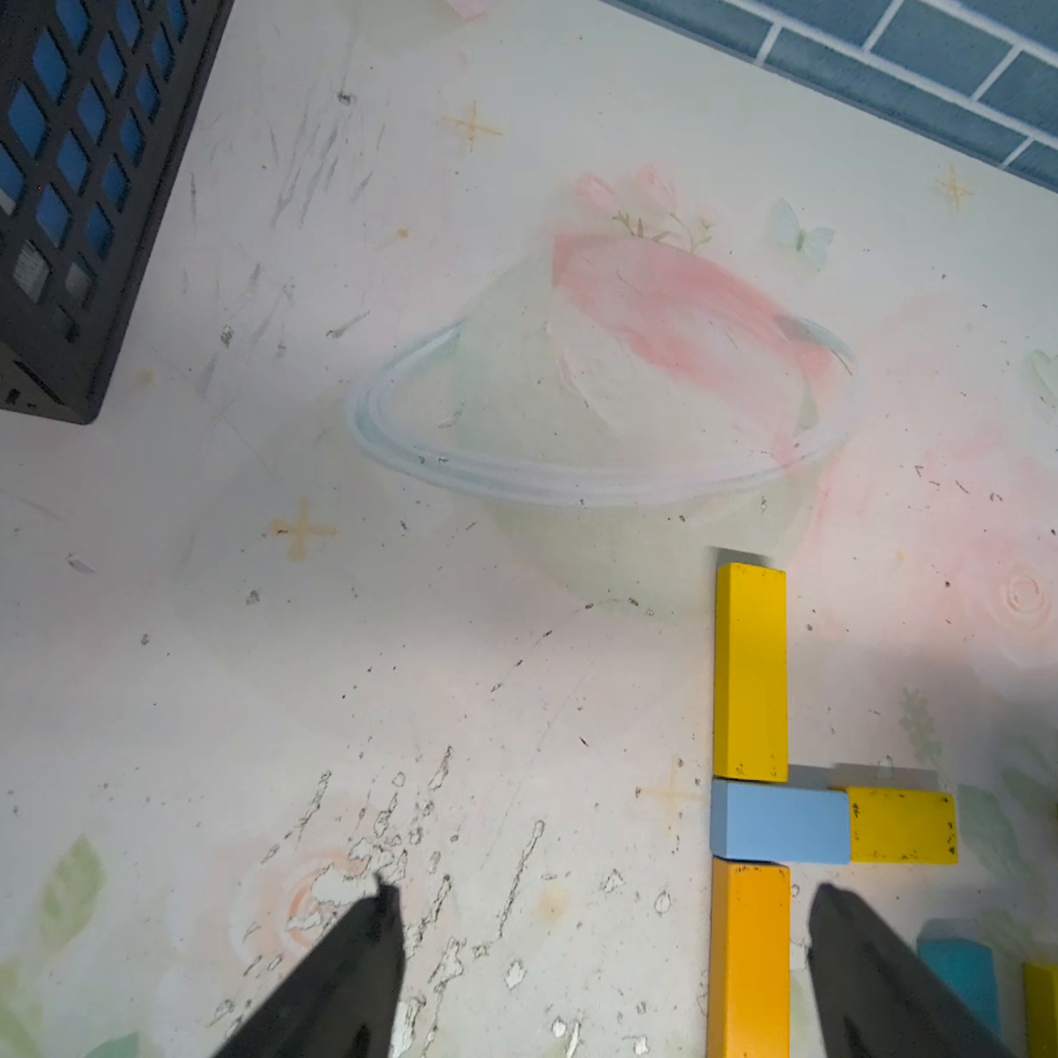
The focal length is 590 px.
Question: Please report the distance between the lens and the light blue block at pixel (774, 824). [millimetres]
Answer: ~251mm.

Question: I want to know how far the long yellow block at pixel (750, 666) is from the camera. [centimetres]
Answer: ~26.5cm.

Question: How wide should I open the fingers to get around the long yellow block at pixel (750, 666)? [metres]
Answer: ~0.033m.

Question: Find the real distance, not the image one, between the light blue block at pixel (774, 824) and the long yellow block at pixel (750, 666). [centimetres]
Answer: ~6.2cm.

